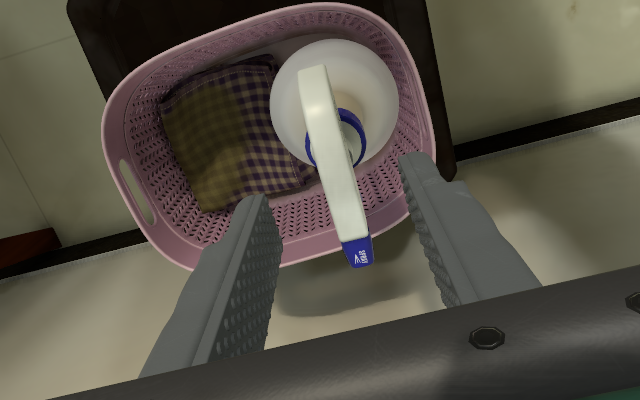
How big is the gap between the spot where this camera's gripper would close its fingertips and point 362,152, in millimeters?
80

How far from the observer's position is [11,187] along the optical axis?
0.98 m

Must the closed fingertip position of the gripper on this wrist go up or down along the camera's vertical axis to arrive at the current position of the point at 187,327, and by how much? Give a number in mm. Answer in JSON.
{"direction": "down", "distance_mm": 28}

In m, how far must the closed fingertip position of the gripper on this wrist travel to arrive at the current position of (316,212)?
0.24

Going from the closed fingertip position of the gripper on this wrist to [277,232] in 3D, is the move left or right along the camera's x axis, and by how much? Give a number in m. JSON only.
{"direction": "left", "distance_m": 0.023}

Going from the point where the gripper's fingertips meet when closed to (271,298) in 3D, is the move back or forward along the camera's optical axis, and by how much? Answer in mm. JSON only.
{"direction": "back", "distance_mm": 32}

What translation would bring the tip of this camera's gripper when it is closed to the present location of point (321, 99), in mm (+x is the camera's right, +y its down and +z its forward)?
(-6, -43, 17)

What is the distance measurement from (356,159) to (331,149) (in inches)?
2.13

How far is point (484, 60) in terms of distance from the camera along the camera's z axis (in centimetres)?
87.0

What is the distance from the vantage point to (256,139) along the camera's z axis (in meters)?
0.44

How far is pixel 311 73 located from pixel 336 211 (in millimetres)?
62

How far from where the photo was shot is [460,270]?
0.332 ft

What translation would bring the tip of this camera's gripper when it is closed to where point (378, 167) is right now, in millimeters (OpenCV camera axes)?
(46, -30, 251)

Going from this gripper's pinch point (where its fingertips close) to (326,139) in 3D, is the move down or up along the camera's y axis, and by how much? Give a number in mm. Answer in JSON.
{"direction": "up", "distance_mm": 26}

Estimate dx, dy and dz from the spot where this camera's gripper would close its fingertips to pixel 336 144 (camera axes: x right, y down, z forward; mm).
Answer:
(0, -24, 17)

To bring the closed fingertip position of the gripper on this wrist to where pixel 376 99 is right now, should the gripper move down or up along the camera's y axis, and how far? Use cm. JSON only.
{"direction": "up", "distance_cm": 6.8}

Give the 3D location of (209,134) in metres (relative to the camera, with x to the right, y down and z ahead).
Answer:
(-0.099, -0.059, 0.435)

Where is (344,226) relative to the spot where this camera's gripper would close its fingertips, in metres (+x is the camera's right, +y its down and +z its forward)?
(0.004, 0.011, 0.030)

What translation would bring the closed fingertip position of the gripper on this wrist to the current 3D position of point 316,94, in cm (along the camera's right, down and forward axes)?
(-0.8, -4.5, 1.8)

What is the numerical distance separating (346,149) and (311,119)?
2.1 centimetres
